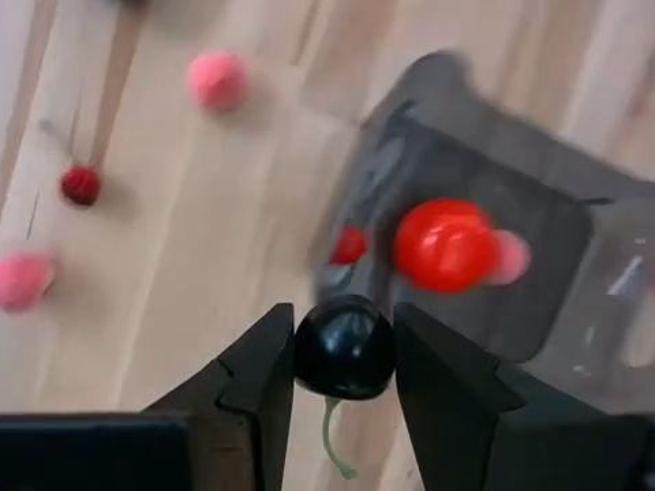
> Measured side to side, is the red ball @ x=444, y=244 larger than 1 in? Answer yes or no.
yes
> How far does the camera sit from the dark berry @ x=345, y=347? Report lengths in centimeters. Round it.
Around 10 cm.
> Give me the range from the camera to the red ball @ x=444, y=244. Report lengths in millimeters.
Approximately 241 mm.
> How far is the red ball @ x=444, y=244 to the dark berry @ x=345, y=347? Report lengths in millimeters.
Around 157 mm, point to point.
